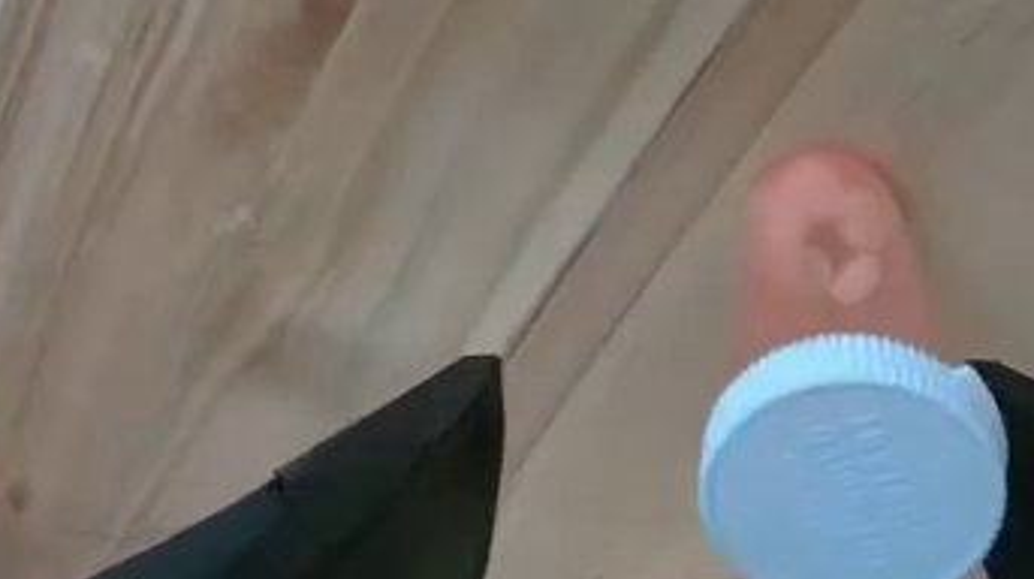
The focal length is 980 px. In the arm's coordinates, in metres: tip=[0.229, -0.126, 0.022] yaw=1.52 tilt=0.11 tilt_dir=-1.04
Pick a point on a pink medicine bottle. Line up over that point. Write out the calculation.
Pink medicine bottle: at (854, 477)
Where the gripper would land: (750, 290)
Offset right in the picture: about 0.008 m
Offset up in the picture: about 0.012 m (as if seen from straight overhead; perspective puts the point's pixel below the landing spot)
Picture right, in the arm's axes = (cos(yaw), sin(yaw)) = (cos(1.52), sin(1.52)) = (0.051, 0.999)
Picture up, in the arm's axes = (-sin(yaw), cos(yaw)) = (-0.999, 0.051)
Move = offset right * picture right + offset up * picture up = 0.008 * (0.051, 0.999) + 0.012 * (-0.999, 0.051) = (-0.012, 0.009) m
New position = tip + move = (0.229, -0.126) + (-0.012, 0.009) = (0.217, -0.117) m
Length of the move = sqrt((-0.012)^2 + 0.009^2) = 0.015 m
Lined up to begin with (within 0.02 m)? 0.015 < 0.02, so yes
